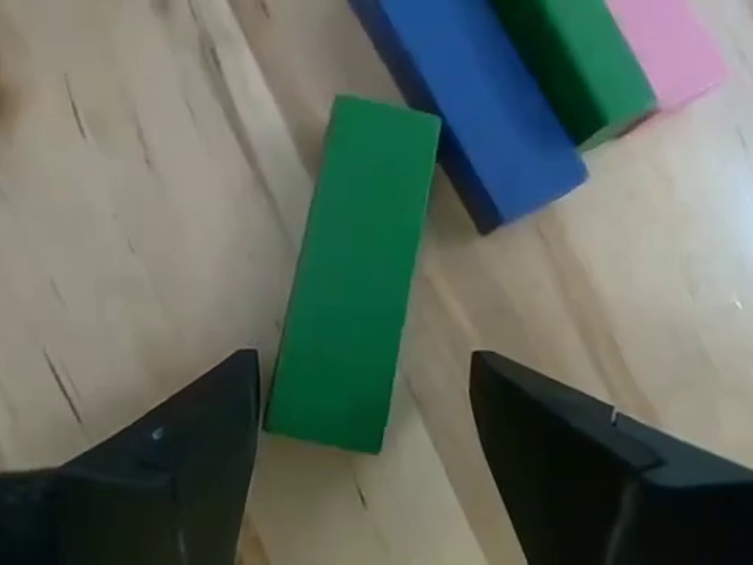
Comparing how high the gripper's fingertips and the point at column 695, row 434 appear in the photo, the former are higher.
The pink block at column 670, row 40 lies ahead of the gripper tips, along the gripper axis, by 33 mm.
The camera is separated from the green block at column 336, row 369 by 104 mm.
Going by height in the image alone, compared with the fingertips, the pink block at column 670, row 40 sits higher.
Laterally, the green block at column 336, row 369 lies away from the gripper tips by 9 mm left.
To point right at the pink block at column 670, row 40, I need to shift 67 mm right and 67 mm up.
